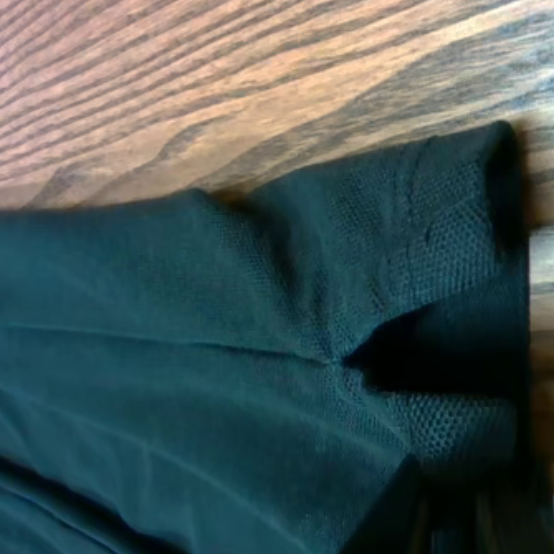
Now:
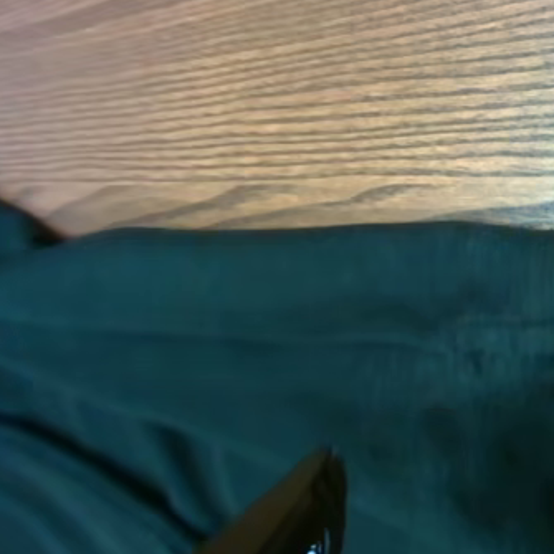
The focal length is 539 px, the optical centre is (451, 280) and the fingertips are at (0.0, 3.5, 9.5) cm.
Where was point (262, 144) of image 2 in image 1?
[58, 112]
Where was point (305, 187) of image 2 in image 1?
[113, 154]
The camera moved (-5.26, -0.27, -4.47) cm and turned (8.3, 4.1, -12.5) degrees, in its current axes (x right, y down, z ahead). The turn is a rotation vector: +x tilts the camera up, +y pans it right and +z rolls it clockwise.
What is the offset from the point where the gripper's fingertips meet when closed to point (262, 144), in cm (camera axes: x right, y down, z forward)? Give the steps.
Match in image 1: (58, 112)
Lens distortion: small
Corrected for the turn = (58, 112) rotated by (-8.3, -4.1, 12.5) degrees = (55, 103)
Disparity in x = 55 - 262 = -207 px
Pixels from centre = 55 - 451 = -396 px
Depth = (focal length * move right - pixels from centre * move ahead) / disparity = (539 * (-5.26) - (-396) * (-4.47)) / (-207) = (-2835.14 - 1770.12) / (-207) = -4605.26 / (-207) = 22.2 cm
Right of the camera = (x - centre x) * depth / focal length = (262 - 451) * 22.2 / 539 = -7.8 cm
Down from the camera = (y - centre y) * depth / focal length = (144 - 280) * 22.2 / 539 = -5.6 cm
Offset = (right, down, depth) - fingertips = (-7.8, -5.6, 22.2) - (0.0, 3.5, 9.5) = (-7.8, -9.1, 12.7) cm
Between the fingers? no
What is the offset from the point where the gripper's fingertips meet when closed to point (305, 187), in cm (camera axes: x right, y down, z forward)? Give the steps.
Match in image 1: (113, 154)
Lens distortion: small
Corrected for the turn = (113, 154) rotated by (-8.3, -4.1, 12.5) degrees = (97, 155)
Disparity in x = 97 - 305 = -208 px
Pixels from centre = 97 - 451 = -354 px
Depth = (focal length * move right - pixels from centre * move ahead) / disparity = (539 * (-5.26) - (-354) * (-4.47)) / (-208) = (-2835.14 - 1582.38) / (-208) = -4417.52 / (-208) = 21.2 cm
Right of the camera = (x - centre x) * depth / focal length = (305 - 451) * 21.2 / 539 = -5.7 cm
Down from the camera = (y - centre y) * depth / focal length = (187 - 280) * 21.2 / 539 = -3.7 cm
Offset = (right, down, depth) - fingertips = (-5.7, -3.7, 21.2) - (0.0, 3.5, 9.5) = (-5.7, -7.2, 11.7) cm
Between the fingers? no
